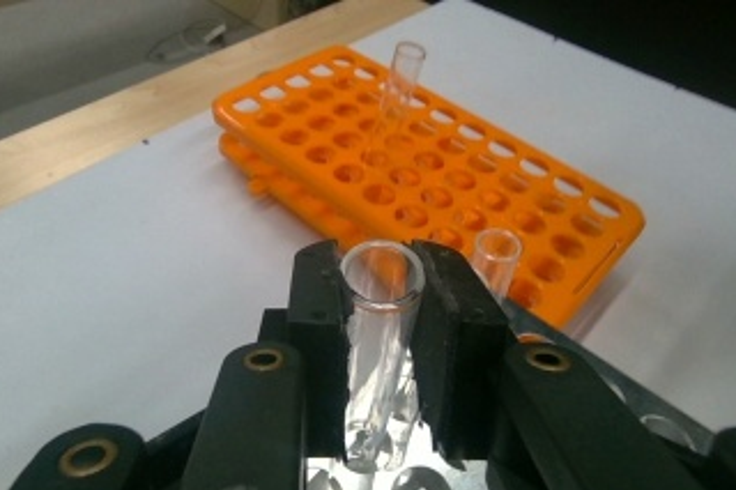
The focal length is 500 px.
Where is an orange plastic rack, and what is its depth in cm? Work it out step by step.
Location: (451, 178)
Edges: (237, 89), (598, 282)
Size in pixels = √((598 - 237)² + (282 - 89)²) = 409 px
True size ≈ 24.2 cm
Depth = focal length · true size / size in pixels = 500 · 24.2 / 409 = 29.6 cm
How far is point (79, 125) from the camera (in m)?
0.405
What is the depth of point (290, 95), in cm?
32.5
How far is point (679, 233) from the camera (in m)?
0.332
